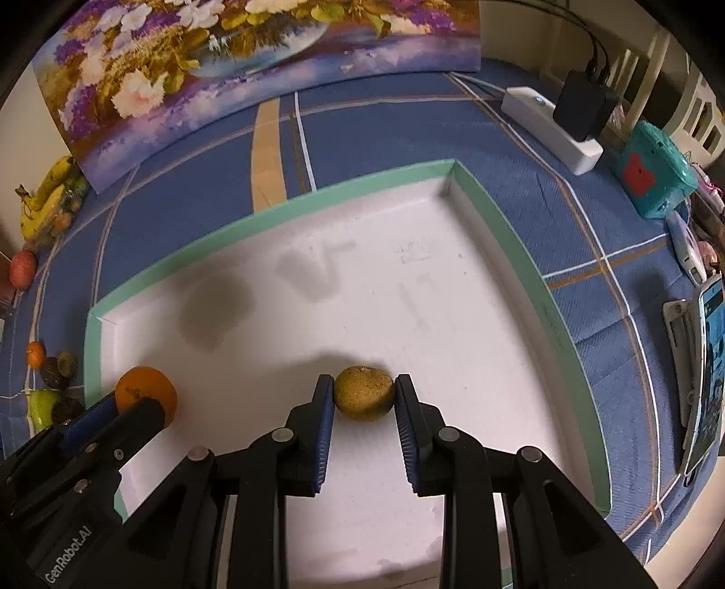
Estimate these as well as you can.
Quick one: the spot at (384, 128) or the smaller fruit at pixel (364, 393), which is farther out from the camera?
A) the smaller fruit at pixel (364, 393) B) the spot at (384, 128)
B) the spot at (384, 128)

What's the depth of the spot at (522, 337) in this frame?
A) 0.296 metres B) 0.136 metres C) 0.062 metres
B) 0.136 metres

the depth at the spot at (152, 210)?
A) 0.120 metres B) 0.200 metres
B) 0.200 metres

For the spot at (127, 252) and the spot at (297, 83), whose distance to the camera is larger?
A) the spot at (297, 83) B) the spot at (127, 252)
A) the spot at (297, 83)

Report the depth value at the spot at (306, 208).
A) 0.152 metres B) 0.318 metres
A) 0.152 metres

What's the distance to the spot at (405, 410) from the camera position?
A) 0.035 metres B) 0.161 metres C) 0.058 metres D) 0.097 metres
D) 0.097 metres

